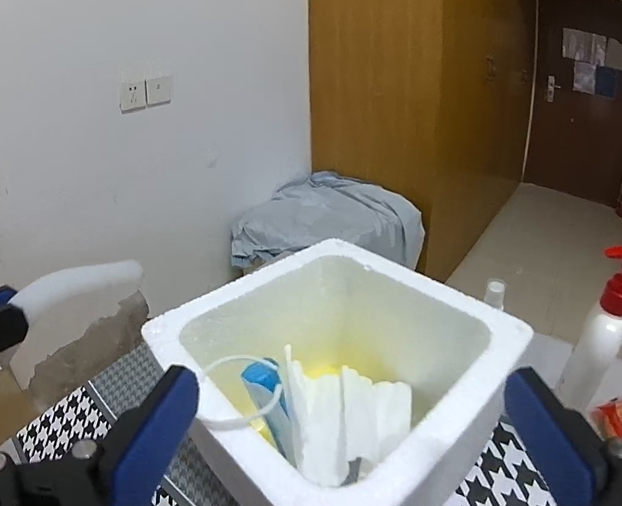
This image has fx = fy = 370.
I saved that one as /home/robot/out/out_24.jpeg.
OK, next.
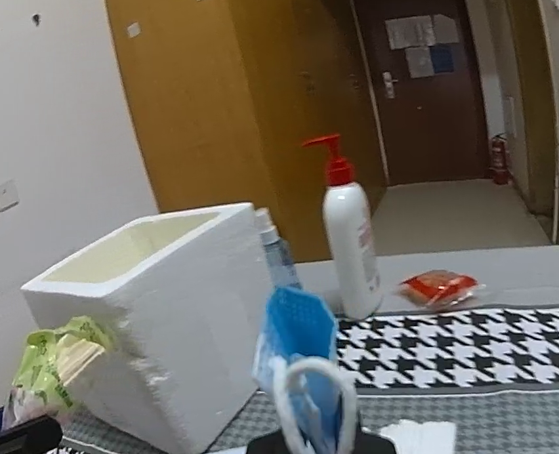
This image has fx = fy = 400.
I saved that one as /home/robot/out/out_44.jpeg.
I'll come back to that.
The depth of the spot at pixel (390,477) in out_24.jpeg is 0.12 m.
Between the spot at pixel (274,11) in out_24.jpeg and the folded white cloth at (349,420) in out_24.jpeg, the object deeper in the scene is the spot at pixel (274,11) in out_24.jpeg.
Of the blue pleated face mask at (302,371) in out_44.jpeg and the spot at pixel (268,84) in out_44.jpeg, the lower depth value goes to the blue pleated face mask at (302,371) in out_44.jpeg.
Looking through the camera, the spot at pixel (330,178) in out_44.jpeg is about 0.41 m away.
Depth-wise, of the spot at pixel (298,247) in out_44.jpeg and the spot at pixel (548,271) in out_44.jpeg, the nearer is the spot at pixel (548,271) in out_44.jpeg.
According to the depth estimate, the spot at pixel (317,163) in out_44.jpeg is 2.07 m from the camera.
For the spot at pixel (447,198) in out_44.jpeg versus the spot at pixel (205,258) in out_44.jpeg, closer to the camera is the spot at pixel (205,258) in out_44.jpeg.
